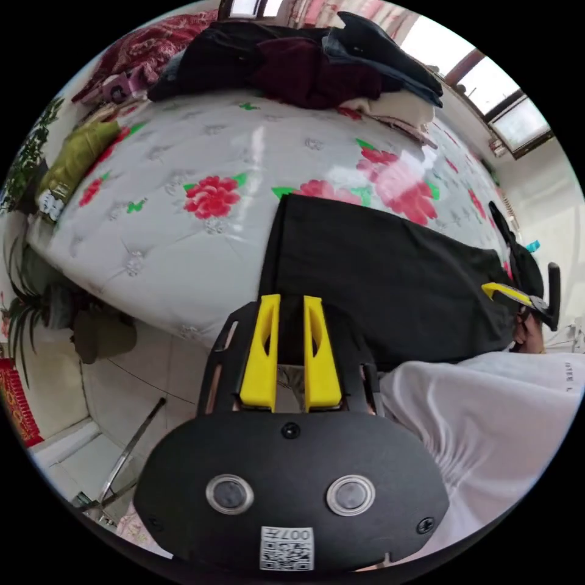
which is nearer, the point at (x=185, y=412) or the point at (x=311, y=435) Answer: point at (x=311, y=435)
Which is closest to the camera between the point at (x=200, y=367) and the point at (x=429, y=203)? Answer: point at (x=429, y=203)
Please tell me the depth of the point at (x=192, y=361) as seen from the camera. Report lengths in inches. Answer: 40.5
